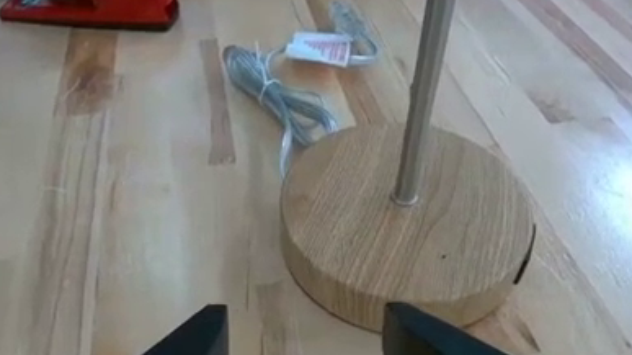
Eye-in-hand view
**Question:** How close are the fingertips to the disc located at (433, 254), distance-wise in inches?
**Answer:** 7.1 in.

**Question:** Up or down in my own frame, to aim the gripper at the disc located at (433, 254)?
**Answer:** Down.

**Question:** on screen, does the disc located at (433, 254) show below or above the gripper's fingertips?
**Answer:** Above.

